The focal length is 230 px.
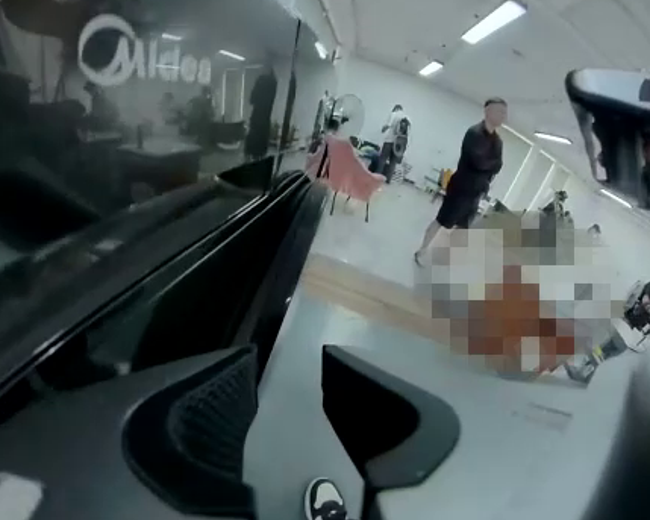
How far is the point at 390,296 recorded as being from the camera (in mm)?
1517

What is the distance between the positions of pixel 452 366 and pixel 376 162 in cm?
485.7

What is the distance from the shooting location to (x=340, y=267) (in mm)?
1630

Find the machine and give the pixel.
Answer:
(25,205)

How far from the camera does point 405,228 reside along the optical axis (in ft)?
10.161

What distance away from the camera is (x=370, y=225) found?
2.768 meters

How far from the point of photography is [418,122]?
4.969 meters

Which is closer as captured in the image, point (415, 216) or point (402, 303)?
point (402, 303)

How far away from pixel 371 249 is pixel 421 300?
799mm

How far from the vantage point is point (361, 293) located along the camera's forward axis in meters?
1.418

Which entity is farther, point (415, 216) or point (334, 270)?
point (415, 216)

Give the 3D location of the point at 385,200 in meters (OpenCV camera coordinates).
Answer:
(1.047, -0.990, 3.809)

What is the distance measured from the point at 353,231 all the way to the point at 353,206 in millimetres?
735

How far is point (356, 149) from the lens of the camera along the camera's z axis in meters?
5.429

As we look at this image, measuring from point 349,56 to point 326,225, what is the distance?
4.961m

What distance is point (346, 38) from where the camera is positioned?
342.6cm

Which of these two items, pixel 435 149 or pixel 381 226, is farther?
pixel 435 149

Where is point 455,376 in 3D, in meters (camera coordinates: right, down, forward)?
(0.622, 0.550, 0.982)
